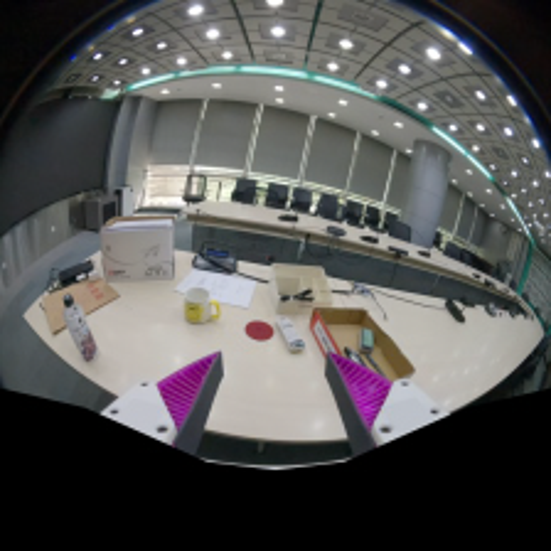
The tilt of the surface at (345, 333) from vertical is 89 deg.
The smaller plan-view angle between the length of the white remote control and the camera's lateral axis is 69 deg.
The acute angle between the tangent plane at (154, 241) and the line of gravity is 2 deg.
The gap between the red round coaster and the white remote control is 1 cm.
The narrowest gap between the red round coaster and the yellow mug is 9 cm.
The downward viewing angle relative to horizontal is 26 deg.
